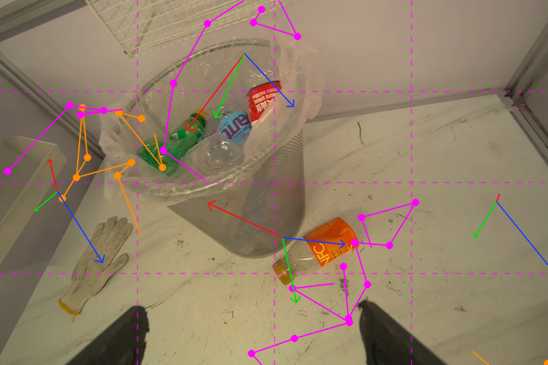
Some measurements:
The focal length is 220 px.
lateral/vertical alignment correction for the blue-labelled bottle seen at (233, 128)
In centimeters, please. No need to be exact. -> left 2cm; up 1cm
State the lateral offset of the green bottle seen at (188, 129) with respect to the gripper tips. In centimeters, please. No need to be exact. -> left 9cm
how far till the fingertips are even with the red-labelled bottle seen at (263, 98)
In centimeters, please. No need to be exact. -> 26cm
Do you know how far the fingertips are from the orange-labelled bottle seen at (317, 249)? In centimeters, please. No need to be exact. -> 30cm
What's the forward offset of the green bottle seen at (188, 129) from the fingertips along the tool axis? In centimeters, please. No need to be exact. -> 30cm
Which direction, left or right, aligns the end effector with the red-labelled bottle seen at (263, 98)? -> right
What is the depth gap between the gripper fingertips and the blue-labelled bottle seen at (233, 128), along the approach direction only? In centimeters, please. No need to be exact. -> 28cm
